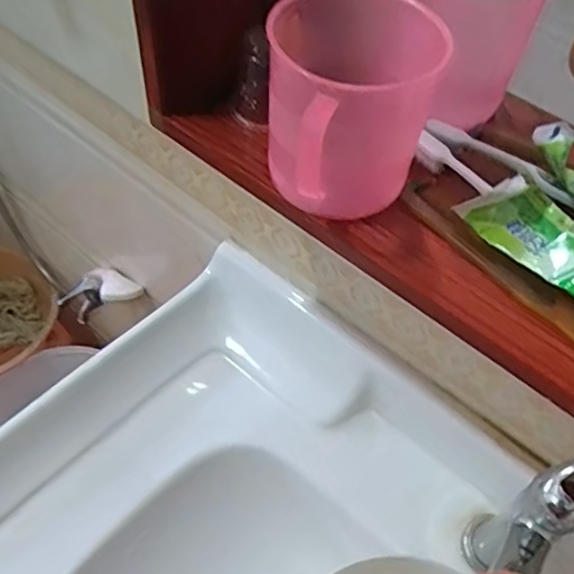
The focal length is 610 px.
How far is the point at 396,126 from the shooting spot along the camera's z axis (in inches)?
12.87

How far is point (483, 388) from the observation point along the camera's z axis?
0.52m

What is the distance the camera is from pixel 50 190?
47.44 inches

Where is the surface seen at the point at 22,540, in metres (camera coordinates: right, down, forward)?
(-0.234, 0.224, 0.530)

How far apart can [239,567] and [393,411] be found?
21.2 centimetres

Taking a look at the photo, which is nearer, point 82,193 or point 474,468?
point 474,468

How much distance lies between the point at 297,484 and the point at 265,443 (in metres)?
0.05

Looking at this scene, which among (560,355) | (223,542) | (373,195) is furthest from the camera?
(223,542)

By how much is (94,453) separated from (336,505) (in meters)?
0.24

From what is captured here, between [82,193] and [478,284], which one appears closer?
[478,284]

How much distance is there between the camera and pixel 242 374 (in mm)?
623

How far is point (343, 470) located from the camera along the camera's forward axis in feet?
1.99

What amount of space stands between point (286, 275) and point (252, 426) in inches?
6.27

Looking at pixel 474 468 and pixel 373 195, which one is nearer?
pixel 373 195

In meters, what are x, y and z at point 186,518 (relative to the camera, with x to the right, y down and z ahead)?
(-0.096, 0.222, 0.576)

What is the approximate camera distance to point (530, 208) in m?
0.36

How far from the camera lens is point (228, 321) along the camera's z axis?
0.66 m

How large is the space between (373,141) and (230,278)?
356mm

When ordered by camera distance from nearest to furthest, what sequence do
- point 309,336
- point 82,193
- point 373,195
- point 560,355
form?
1. point 560,355
2. point 373,195
3. point 309,336
4. point 82,193

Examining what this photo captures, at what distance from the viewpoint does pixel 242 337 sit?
651mm

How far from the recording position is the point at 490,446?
23.08 inches

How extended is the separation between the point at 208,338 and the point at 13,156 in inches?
27.96

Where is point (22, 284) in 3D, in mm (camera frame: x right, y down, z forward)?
(-564, -3, 1309)
